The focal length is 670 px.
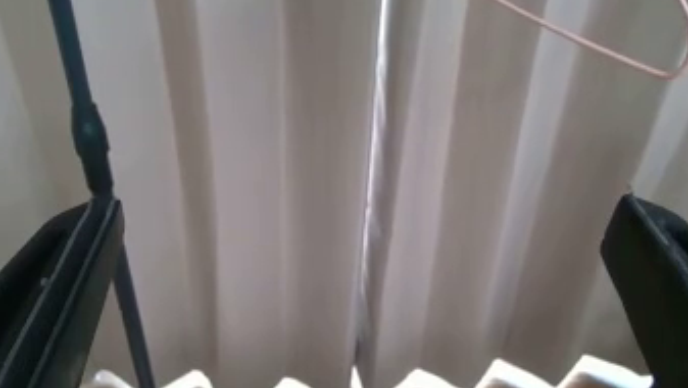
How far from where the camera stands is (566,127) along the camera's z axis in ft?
3.409

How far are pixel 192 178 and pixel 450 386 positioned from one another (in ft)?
2.449

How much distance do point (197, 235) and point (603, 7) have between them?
680 millimetres

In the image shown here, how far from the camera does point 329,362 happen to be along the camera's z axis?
130.5 cm

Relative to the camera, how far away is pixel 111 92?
3.019ft

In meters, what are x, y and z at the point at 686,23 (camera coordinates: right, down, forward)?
(0.441, -0.218, 0.904)

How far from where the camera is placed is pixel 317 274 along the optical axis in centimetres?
117.4

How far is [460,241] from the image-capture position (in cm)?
116.2

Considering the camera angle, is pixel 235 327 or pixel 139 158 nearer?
pixel 139 158

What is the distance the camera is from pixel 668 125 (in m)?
0.993

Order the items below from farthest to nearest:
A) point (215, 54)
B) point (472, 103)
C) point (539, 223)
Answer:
point (539, 223) > point (472, 103) > point (215, 54)

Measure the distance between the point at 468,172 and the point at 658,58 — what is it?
30.3 centimetres

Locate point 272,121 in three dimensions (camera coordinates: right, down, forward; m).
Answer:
(-0.106, -0.106, 0.993)

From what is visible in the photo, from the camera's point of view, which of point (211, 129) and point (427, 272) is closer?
point (211, 129)

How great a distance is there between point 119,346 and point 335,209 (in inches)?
21.78

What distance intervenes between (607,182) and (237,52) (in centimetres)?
61.2

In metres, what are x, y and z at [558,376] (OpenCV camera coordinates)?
(0.444, 0.380, 1.382)

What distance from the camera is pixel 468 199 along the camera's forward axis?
1103mm

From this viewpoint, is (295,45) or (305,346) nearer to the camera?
(295,45)

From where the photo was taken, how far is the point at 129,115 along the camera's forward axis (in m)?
0.944

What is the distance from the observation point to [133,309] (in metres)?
0.817

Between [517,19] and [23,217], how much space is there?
801 millimetres

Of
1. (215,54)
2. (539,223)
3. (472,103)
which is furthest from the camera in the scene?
(539,223)
